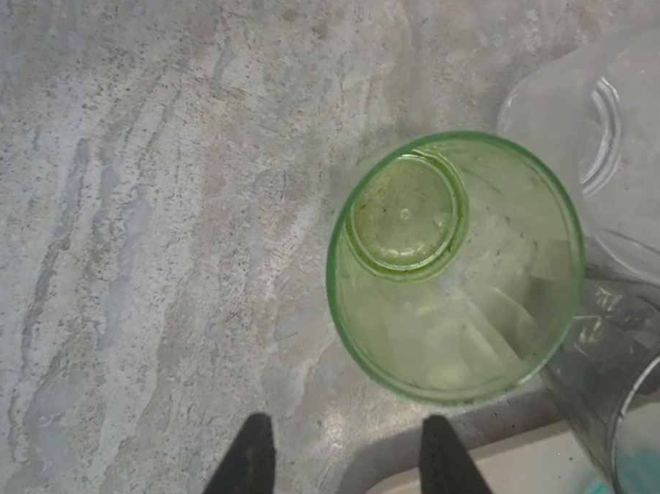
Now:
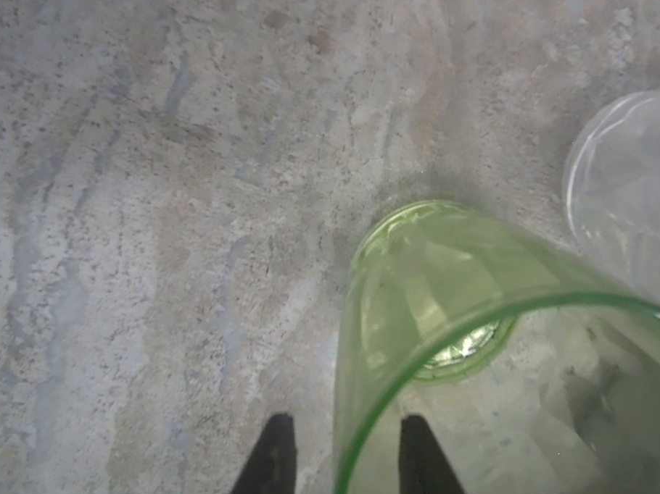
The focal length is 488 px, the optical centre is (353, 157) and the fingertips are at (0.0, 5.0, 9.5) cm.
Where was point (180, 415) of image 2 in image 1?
[214, 311]
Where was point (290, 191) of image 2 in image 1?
[299, 137]
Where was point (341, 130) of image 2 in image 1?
[335, 93]
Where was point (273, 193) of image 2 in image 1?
[287, 137]
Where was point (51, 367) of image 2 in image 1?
[121, 268]
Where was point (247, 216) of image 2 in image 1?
[268, 154]
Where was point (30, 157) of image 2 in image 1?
[118, 109]
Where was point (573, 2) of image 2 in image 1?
[495, 5]
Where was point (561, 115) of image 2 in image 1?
[492, 84]
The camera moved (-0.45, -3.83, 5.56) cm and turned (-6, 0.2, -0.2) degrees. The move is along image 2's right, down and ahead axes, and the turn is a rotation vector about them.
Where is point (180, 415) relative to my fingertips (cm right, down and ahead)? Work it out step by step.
In image 1: (214, 311)
Lens distortion: small
Corrected for the turn = (214, 311) rotated by (6, -0.2, 0.2) degrees = (215, 256)
Parallax in y = 256 - 415 = -159 px
Pixels from centre = 256 - 157 = 99 px
Depth = (focal length · move down - pixels from centre · move ahead) / parallax = (488 · (-3.83) - 99 · 5.56) / (-159) = (-1869.04 - 550.44) / (-159) = -2419.48 / (-159) = 15.2 cm
Right of the camera ≈ -5.4 cm
Down from the camera ≈ 7.5 cm
Offset = (right, down, depth) - fingertips = (-5.4, 7.5, 15.2) - (0.0, 5.0, 9.5) = (-5.4, 2.5, 5.7) cm
Between the fingers? no
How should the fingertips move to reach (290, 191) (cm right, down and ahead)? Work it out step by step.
In image 1: (299, 137)
Lens distortion: small
Corrected for the turn = (299, 137) rotated by (6, -0.2, 0.2) degrees = (297, 85)
Parallax in y = 85 - 191 = -106 px
Pixels from centre = 85 - 157 = -72 px
Depth = (focal length · move down - pixels from centre · move ahead) / parallax = (488 · (-3.83) - (-72) · 5.56) / (-106) = (-1869.04 - (-400.32)) / (-106) = -1468.72 / (-106) = 13.9 cm
Right of the camera = (x - centre x) · depth / focal length = (290 - 353) · 13.9 / 488 = -1.8 cm
Down from the camera = (y - centre y) · depth / focal length = (191 - 157) · 13.9 / 488 = 1.0 cm
Offset = (right, down, depth) - fingertips = (-1.8, 1.0, 13.9) - (0.0, 5.0, 9.5) = (-1.8, -4.0, 4.4) cm
Between the fingers? no
